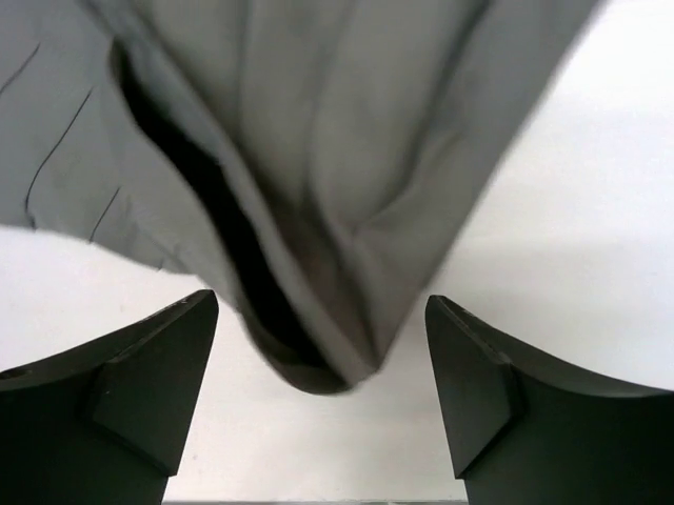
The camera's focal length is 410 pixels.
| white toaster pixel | Not in the image |
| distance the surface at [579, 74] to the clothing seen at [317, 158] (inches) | 6.1 |
